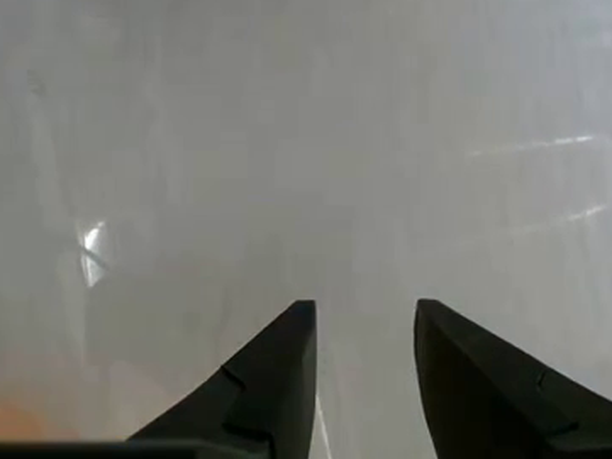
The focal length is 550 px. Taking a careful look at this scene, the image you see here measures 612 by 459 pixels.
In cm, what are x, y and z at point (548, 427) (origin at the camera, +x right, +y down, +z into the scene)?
(2.8, 2.3, 6.1)

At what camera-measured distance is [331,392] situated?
277mm

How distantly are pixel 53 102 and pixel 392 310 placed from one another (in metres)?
0.193

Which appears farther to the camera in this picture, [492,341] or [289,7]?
[289,7]

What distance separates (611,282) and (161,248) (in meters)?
0.256

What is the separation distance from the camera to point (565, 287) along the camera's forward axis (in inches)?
12.28

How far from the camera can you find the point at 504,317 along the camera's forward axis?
0.302 metres

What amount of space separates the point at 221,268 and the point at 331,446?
0.343 feet

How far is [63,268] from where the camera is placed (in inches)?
10.03

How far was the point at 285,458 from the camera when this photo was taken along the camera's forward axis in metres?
0.063

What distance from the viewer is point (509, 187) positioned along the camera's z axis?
0.309m

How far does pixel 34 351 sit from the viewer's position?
0.249 metres

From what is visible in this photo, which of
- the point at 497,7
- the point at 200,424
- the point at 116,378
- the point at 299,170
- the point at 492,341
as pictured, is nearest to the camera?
the point at 200,424

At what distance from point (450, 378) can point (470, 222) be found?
0.742 feet

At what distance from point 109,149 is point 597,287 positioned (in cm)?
27.8

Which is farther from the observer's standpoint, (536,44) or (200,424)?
(536,44)

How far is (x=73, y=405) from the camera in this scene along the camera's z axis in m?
0.251

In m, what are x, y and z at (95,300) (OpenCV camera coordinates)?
(-0.096, 0.033, 0.257)

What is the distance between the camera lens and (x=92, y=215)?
0.259m

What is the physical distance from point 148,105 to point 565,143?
0.766 ft

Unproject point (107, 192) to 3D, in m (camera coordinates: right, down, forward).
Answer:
(-0.092, -0.017, 0.262)

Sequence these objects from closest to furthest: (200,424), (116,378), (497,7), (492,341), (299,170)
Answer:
1. (200,424)
2. (492,341)
3. (116,378)
4. (299,170)
5. (497,7)

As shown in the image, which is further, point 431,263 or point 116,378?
point 431,263
